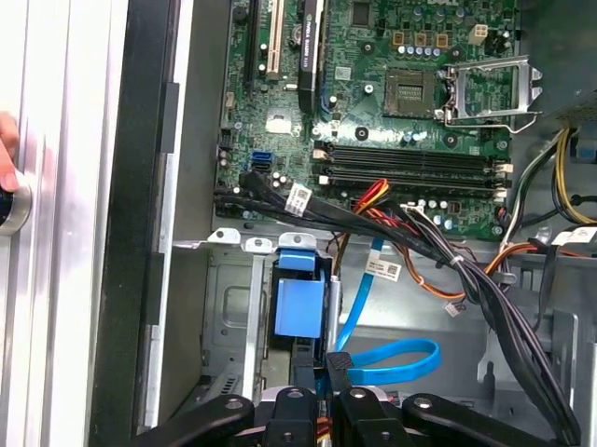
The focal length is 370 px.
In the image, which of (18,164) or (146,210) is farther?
(18,164)

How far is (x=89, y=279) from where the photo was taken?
34.0 centimetres

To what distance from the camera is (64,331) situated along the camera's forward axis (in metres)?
0.34

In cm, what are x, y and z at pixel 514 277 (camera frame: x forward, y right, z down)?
(27.5, 16.4, 3.8)

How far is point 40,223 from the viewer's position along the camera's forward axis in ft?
1.12

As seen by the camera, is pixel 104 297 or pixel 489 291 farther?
pixel 489 291

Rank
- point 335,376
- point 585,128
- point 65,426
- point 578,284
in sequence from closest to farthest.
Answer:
point 335,376, point 578,284, point 585,128, point 65,426

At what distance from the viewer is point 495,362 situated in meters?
0.26

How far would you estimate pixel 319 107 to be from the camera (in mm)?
316

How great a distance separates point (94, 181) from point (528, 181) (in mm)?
383

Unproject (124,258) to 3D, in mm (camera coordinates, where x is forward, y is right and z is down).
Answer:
(157, -73, 13)

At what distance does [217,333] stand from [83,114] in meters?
0.24

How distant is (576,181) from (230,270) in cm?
31.2

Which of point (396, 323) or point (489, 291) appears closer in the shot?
point (489, 291)

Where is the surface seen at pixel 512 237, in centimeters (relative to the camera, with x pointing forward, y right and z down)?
(29.7, 17.5, 0.8)

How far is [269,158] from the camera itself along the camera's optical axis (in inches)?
12.23

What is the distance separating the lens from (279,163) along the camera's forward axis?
0.32m

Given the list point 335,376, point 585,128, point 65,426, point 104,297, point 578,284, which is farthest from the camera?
point 65,426

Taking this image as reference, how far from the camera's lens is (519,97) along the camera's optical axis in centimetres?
29.0

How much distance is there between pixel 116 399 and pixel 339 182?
21.1cm

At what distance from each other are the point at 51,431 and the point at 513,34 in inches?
21.39

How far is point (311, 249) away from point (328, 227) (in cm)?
8.0

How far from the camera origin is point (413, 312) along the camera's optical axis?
0.33 meters
